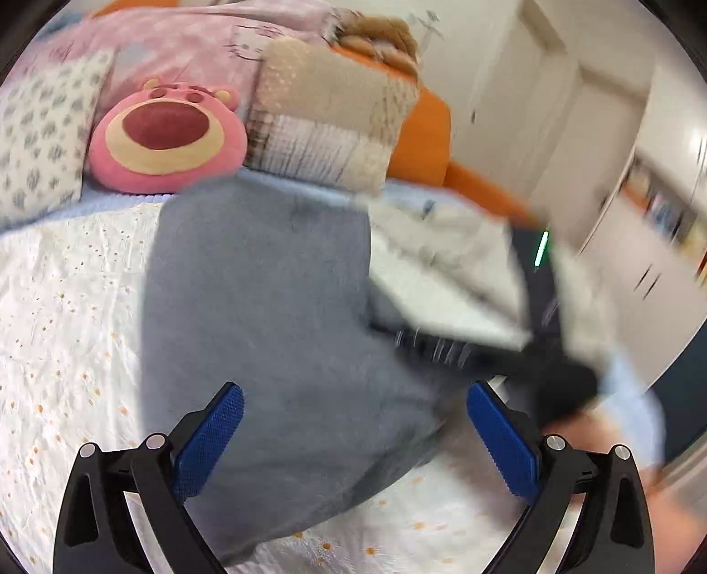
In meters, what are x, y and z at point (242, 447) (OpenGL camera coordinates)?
(-0.061, -0.087, -0.126)

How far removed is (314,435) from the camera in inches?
5.66

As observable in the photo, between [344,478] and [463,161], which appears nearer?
[344,478]

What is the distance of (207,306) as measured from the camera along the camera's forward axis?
179 millimetres

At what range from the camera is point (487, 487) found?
0.158 meters

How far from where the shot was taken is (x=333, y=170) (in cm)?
60.8

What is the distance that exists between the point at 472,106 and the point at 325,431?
1.681 metres

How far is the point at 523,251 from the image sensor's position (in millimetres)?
142

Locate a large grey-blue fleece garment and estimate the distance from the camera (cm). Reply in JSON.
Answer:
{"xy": [260, 311], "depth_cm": 19.2}

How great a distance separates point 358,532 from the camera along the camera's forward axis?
119mm

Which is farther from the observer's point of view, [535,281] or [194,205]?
[194,205]

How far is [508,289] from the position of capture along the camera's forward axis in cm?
35.1

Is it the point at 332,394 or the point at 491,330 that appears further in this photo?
the point at 491,330

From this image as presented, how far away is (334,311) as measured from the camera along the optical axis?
0.212 metres

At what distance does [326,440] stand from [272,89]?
2.178 feet

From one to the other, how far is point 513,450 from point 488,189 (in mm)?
973

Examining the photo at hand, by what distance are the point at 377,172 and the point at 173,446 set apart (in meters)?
0.685

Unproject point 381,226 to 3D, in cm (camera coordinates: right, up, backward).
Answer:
(5.2, 11.2, -50.5)
